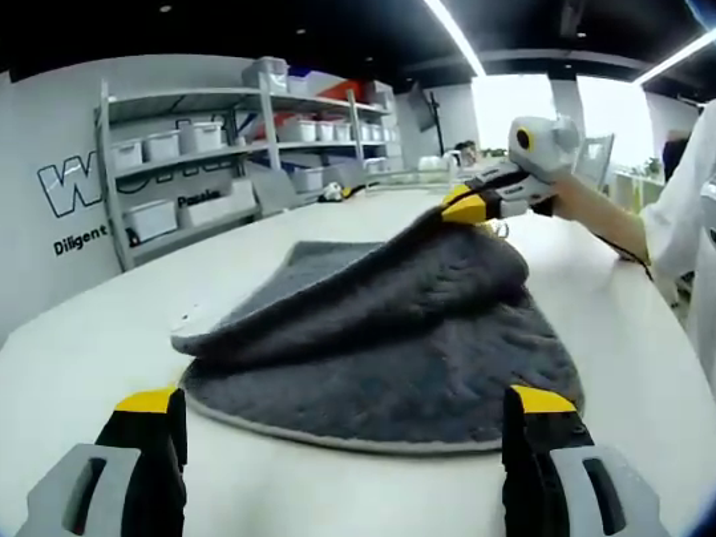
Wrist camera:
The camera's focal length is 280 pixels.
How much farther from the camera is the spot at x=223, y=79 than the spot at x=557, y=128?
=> About 2.16 m
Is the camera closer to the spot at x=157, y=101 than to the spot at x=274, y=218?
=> No
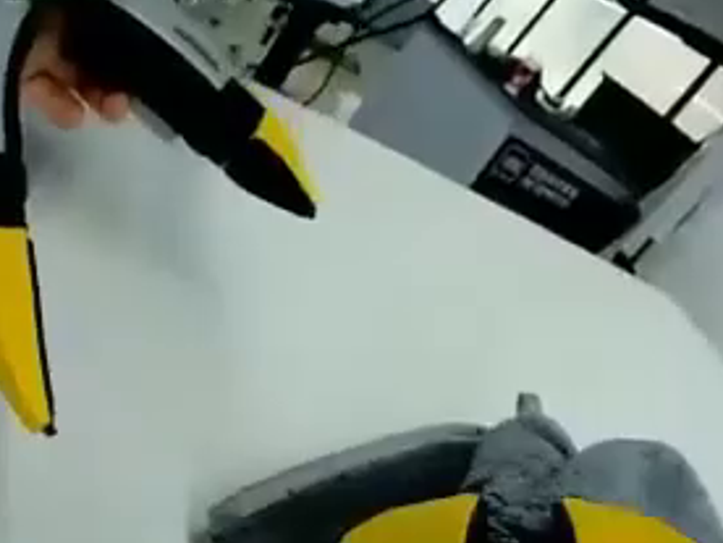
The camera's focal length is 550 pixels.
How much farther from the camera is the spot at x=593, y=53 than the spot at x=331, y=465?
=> About 3.65 m
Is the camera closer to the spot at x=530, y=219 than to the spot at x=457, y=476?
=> No
